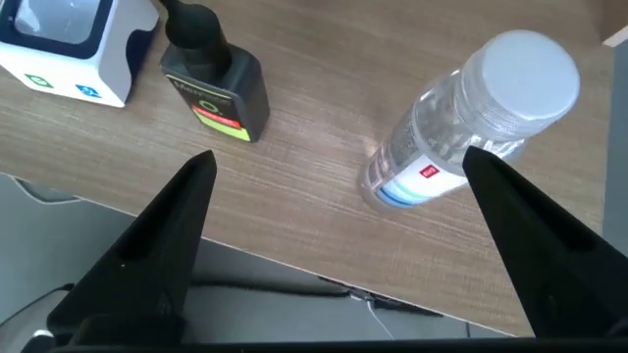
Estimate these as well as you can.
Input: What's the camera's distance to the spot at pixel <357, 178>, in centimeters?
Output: ~31.1 cm
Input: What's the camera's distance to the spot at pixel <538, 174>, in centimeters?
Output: ~33.1 cm
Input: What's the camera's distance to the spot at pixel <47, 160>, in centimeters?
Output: ~29.7 cm
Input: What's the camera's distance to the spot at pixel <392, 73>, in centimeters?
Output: ~34.5 cm
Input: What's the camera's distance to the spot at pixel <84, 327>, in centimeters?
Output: ~5.9 cm
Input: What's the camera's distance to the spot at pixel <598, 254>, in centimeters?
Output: ~7.4 cm
